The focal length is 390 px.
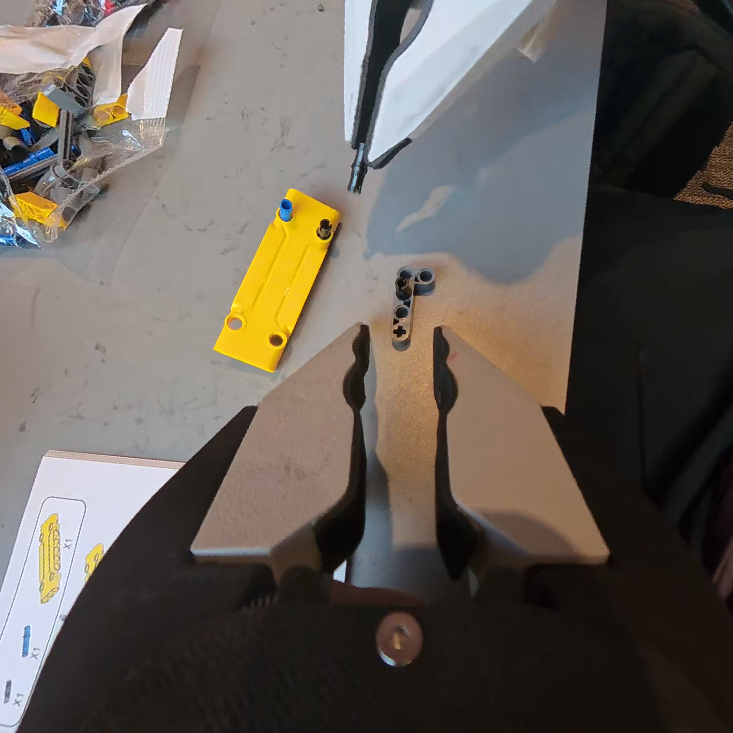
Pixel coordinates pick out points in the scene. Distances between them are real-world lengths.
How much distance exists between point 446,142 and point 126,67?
17.6 cm

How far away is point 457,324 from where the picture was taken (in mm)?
153

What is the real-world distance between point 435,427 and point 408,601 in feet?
0.195

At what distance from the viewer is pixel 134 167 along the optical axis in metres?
0.200

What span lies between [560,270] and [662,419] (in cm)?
13.8

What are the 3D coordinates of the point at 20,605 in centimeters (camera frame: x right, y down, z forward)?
(-12.4, 8.7, 15.5)

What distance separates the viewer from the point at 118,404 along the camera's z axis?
170 millimetres

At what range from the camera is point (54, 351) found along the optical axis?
0.182 metres

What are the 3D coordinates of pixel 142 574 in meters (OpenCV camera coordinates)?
(-0.034, 0.032, 0.064)

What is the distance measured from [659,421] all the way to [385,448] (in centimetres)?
18.2

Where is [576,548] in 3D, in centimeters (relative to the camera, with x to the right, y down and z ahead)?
(3.5, 3.0, 6.1)

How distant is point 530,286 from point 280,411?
0.112 metres

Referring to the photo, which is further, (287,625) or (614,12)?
(614,12)

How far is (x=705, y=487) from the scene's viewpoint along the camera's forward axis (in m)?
0.203

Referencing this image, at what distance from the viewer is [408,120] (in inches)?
4.59

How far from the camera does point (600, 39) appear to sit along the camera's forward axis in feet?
0.568

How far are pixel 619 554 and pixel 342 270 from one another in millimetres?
139

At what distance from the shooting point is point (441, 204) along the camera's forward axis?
167mm

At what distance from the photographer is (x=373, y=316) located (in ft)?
0.526
